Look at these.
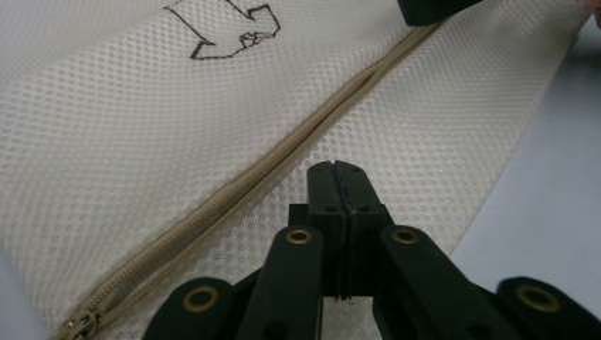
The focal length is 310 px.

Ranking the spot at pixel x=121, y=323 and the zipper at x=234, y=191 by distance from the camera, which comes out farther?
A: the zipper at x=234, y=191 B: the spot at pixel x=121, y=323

A

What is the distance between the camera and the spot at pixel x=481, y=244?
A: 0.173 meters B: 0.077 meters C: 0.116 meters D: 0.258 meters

C

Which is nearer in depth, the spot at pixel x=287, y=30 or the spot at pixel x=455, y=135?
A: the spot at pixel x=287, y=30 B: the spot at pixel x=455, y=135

B

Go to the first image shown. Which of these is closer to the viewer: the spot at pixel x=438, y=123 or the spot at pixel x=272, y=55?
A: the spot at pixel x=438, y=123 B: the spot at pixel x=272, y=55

A

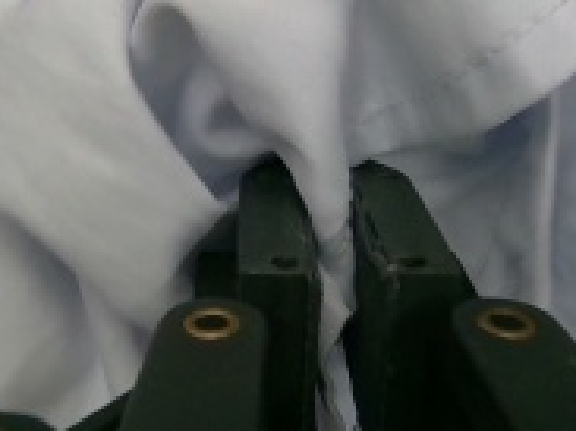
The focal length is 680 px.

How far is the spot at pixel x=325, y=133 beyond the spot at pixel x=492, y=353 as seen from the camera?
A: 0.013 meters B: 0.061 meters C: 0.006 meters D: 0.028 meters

D

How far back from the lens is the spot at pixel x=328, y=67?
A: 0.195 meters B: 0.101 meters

B

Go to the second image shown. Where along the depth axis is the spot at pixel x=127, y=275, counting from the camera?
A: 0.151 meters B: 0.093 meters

B

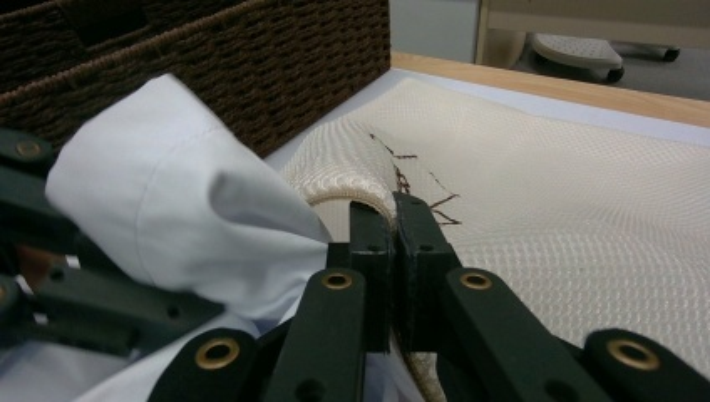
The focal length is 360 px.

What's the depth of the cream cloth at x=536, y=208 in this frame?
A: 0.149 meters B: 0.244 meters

B

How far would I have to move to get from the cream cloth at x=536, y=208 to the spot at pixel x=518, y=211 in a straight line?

0.013 meters

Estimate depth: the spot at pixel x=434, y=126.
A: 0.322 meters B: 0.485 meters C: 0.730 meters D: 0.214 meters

A

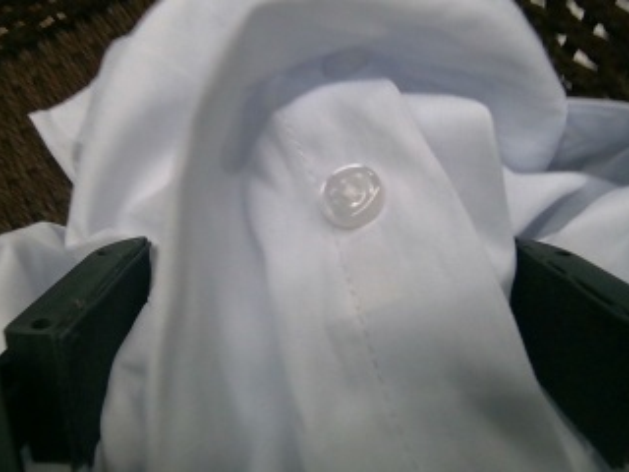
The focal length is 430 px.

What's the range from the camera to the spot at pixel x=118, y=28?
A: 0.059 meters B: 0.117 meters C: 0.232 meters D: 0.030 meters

C

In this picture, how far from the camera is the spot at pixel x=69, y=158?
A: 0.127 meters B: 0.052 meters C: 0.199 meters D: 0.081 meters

C

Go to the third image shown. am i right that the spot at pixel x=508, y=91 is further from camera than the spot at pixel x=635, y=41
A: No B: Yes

A

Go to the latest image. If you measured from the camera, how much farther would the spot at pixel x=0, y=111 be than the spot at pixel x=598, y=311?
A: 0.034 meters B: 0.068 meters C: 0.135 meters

C

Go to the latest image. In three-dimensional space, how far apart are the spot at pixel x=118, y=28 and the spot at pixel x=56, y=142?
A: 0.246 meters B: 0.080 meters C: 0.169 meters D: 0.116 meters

B

